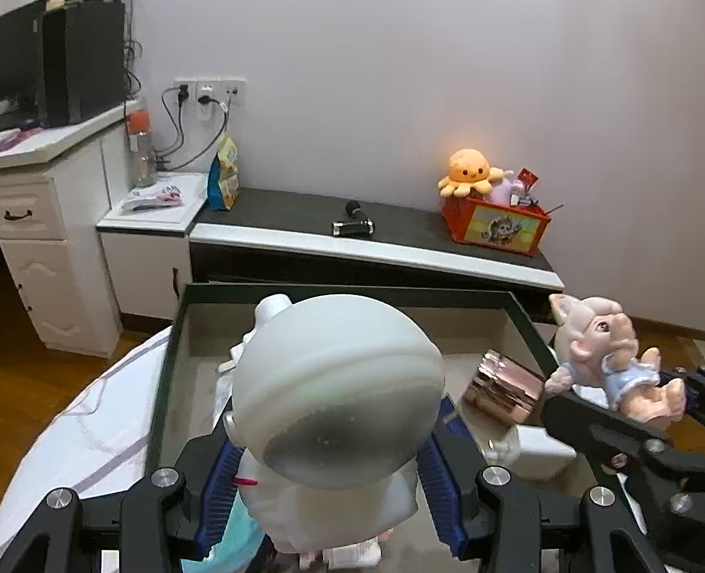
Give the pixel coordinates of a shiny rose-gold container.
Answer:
(503, 388)

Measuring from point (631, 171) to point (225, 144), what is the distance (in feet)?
5.224

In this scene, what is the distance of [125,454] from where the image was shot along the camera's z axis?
19.4 centimetres

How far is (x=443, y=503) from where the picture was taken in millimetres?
75

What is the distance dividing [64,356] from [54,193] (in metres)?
0.629

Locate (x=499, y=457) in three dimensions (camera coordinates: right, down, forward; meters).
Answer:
(0.103, 0.115, 0.225)

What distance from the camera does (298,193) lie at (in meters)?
1.283

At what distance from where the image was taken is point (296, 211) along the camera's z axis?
1.154m

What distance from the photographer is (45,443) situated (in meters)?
0.180

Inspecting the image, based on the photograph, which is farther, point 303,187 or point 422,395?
point 303,187

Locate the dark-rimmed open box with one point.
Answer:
(348, 291)

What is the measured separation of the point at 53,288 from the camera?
0.840 m

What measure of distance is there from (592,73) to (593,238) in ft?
2.379

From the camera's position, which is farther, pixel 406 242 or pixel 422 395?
pixel 406 242

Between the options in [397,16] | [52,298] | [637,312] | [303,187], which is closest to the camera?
[52,298]

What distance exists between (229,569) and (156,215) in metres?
1.024

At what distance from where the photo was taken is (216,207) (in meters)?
1.094

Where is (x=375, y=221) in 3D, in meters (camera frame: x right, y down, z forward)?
(0.074, -0.206, 1.183)

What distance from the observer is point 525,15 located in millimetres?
903
